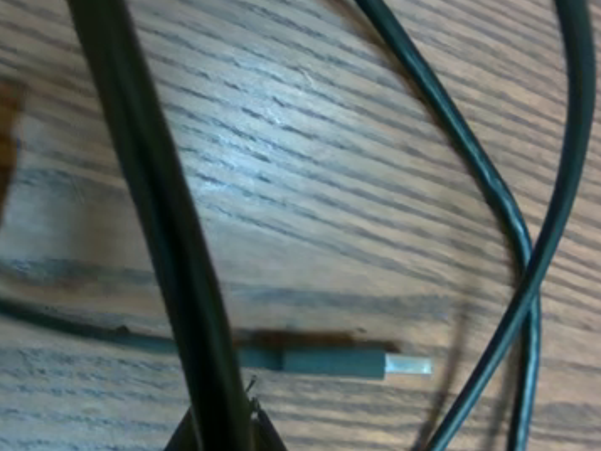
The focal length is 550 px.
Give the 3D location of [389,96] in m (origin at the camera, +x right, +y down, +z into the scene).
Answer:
(0.021, -0.031, 0.137)

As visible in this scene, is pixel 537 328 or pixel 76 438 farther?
pixel 537 328

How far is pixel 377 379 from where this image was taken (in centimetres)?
13.9

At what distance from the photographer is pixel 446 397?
150 millimetres

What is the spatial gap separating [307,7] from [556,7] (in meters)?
0.067

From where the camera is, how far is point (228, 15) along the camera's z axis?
123 mm

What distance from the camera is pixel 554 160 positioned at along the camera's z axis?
154 millimetres

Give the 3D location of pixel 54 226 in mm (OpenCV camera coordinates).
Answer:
(-54, 0, 115)

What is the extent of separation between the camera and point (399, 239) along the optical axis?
0.142 m

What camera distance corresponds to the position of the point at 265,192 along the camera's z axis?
129 mm

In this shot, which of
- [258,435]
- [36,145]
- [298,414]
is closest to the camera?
[258,435]

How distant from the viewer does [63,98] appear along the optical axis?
114 mm

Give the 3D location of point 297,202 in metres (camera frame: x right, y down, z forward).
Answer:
(-0.001, -0.005, 0.132)

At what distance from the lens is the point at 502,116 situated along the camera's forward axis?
0.147 metres

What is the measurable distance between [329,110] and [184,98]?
0.113 feet

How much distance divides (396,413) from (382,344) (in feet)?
0.064

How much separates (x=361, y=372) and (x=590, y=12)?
0.111 m

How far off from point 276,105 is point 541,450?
0.400ft

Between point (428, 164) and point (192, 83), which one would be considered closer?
point (192, 83)

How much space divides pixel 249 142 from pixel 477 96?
0.060 meters

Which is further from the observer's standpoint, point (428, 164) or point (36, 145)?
point (428, 164)

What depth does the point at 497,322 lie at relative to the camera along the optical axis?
15.3 centimetres

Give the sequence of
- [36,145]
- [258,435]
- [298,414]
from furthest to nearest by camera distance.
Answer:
[298,414], [36,145], [258,435]
